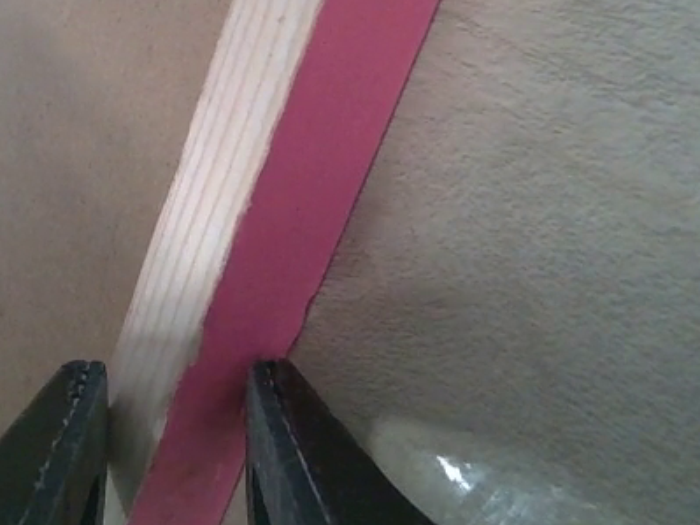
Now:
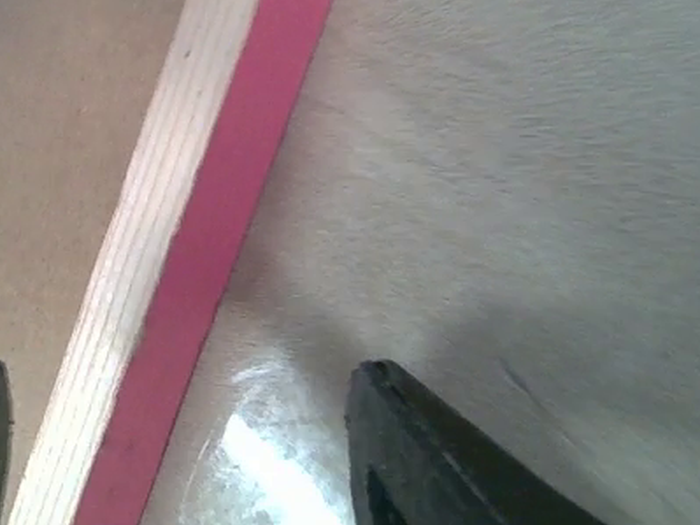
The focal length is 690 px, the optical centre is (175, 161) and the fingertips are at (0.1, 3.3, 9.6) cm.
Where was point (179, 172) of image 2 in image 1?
[252, 128]
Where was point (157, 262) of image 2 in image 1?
[221, 246]
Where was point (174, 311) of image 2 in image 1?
[247, 306]
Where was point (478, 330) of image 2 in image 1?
[687, 333]
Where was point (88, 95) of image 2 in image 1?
[161, 27]
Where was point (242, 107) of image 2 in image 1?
[343, 32]
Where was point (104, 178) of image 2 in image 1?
[174, 130]
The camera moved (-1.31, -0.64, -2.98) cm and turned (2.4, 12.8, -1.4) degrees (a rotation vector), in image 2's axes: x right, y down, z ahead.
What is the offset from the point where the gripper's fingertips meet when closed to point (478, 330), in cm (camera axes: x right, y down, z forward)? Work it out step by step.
Same point in image 1: (687, 333)
Lens distortion: too large to triangulate
Estimated depth: about 9.5 cm
Right of the camera = (x - centre x) * depth / focal length = (478 - 175) * 9.5 / 690 = 4.2 cm
Down from the camera = (y - centre y) * depth / focal length = (330 - 161) * 9.5 / 690 = 2.3 cm
Offset = (right, down, depth) - fingertips = (4.2, 2.3, 9.5) - (0.1, 3.3, 9.6) = (4.1, -1.0, -0.1) cm
Is that point where the fingertips would close? maybe
